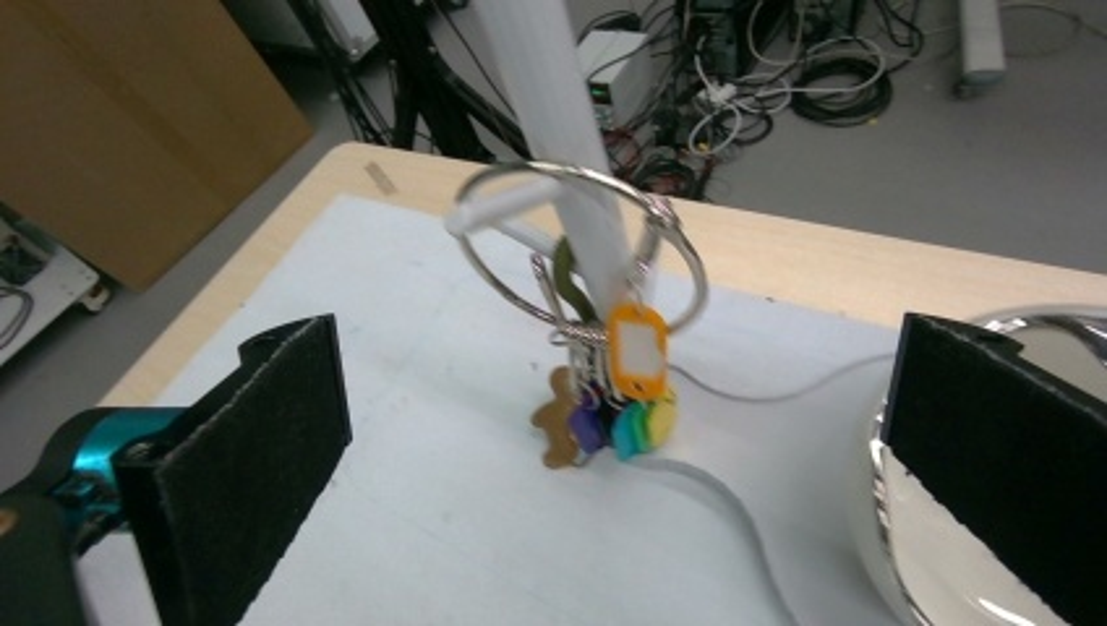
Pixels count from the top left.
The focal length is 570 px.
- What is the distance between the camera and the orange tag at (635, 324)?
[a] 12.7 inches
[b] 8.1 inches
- [b]
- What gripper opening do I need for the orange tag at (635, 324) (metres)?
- 0.019 metres.
